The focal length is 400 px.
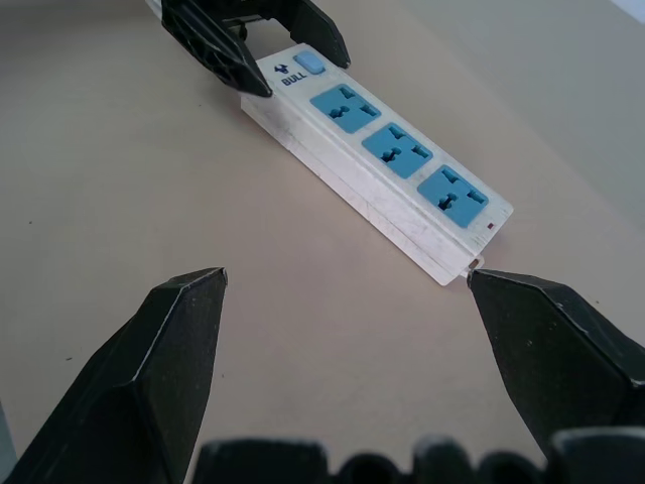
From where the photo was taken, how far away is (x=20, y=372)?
156mm

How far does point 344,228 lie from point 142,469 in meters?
0.183

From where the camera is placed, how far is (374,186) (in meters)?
0.220

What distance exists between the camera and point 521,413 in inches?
3.21

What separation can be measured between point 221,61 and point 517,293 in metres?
0.196

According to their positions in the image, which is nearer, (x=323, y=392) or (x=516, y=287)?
(x=516, y=287)

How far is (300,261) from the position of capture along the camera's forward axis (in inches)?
8.48

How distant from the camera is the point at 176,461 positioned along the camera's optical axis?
6.8 centimetres

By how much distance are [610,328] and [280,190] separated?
7.54 inches

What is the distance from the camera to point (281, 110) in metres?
0.234

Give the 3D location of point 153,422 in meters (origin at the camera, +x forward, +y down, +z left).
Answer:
(0.061, 0.028, 0.025)

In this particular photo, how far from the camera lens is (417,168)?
22.6 cm

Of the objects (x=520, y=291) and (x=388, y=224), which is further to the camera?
(x=388, y=224)

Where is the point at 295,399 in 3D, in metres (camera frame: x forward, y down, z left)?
(0.174, 0.070, 0.009)

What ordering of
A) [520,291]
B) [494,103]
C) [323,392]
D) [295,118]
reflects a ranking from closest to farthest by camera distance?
[520,291]
[323,392]
[295,118]
[494,103]

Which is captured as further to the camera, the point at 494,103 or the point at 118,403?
the point at 494,103

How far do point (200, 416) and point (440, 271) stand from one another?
0.171 meters

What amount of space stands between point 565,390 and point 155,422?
0.069 meters

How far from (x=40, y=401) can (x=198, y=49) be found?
0.187m

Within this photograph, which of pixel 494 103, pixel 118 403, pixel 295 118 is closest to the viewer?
pixel 118 403

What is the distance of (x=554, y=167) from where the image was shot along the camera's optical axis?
31.1 centimetres

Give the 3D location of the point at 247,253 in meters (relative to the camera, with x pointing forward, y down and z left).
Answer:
(0.209, 0.006, 0.037)

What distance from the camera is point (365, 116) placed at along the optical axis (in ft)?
0.778
